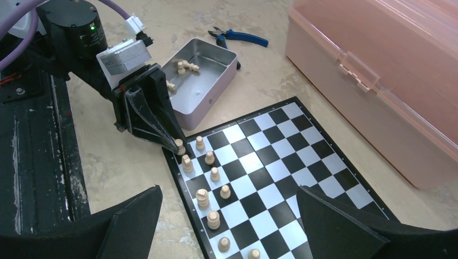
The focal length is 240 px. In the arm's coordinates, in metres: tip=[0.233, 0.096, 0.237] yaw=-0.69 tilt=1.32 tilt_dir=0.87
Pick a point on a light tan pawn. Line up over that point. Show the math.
Light tan pawn: pixel (214, 215)
Going straight down, the gripper lands at: (223, 239)
Error right in the picture ≈ -0.012 m
Error up in the picture ≈ 0.027 m
Picture right, in the arm's axes = (cos(yaw), sin(yaw)) = (cos(-0.69), sin(-0.69)) = (0.771, -0.637)
Picture up, in the arm's axes = (-sin(yaw), cos(yaw)) = (0.637, 0.771)
Move = error right × picture right + error up × picture up = -0.012 × (0.771, -0.637) + 0.027 × (0.637, 0.771) = (0.008, 0.028) m
Target = tip + move = (0.233, 0.096) + (0.008, 0.028) = (0.241, 0.124) m
Distance to move = √(0.008² + 0.028²) = 0.029 m
Already lined up (within 0.02 m)? 0.029 ≥ 0.02, so no
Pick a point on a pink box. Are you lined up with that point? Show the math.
Pink box: pixel (372, 48)
Going straight down, the gripper lands at: (223, 239)
Error right in the picture ≈ 0.228 m
Error up in the picture ≈ 0.256 m
Picture right, in the arm's axes = (cos(yaw), sin(yaw)) = (cos(-0.69), sin(-0.69)) = (0.771, -0.637)
Picture up, in the arm's axes = (-sin(yaw), cos(yaw)) = (0.637, 0.771)
Move = error right × picture right + error up × picture up = 0.228 × (0.771, -0.637) + 0.256 × (0.637, 0.771) = (0.339, 0.052) m
Target = tip + move = (0.233, 0.096) + (0.339, 0.052) = (0.572, 0.148) m
Distance to move = √(0.339² + 0.052²) = 0.343 m
Lined up (within 0.02 m)? 0.343 ≥ 0.02, so no
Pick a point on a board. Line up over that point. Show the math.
Board: pixel (274, 148)
Going straight down, the gripper lands at: (223, 239)
Error right in the picture ≈ 0.088 m
Error up in the picture ≈ 0.153 m
Picture right, in the arm's axes = (cos(yaw), sin(yaw)) = (cos(-0.69), sin(-0.69)) = (0.771, -0.637)
Picture up, in the arm's axes = (-sin(yaw), cos(yaw)) = (0.637, 0.771)
Move = error right × picture right + error up × picture up = 0.088 × (0.771, -0.637) + 0.153 × (0.637, 0.771) = (0.165, 0.062) m
Target = tip + move = (0.233, 0.096) + (0.165, 0.062) = (0.398, 0.158) m
Distance to move = √(0.165² + 0.062²) = 0.176 m
Already lined up (within 0.02 m)? 0.176 ≥ 0.02, so no
